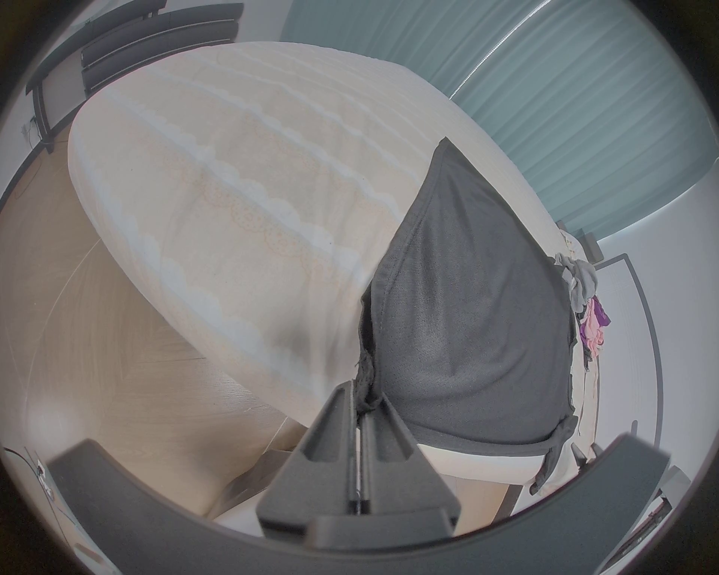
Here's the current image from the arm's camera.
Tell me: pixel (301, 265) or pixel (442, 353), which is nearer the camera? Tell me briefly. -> Between pixel (301, 265) and pixel (442, 353), the one that comes first in depth is pixel (301, 265).
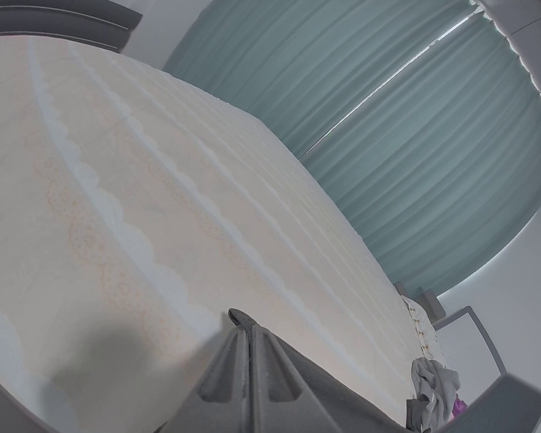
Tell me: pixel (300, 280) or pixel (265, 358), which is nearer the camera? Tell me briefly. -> Between pixel (300, 280) and pixel (265, 358), the one that comes first in depth is pixel (265, 358).
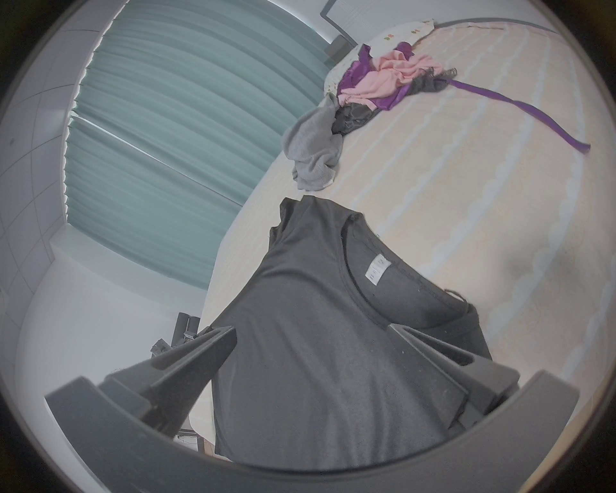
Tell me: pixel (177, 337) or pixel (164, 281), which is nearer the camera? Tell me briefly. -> Between pixel (177, 337) and pixel (164, 281), the one that comes first in depth is pixel (177, 337).
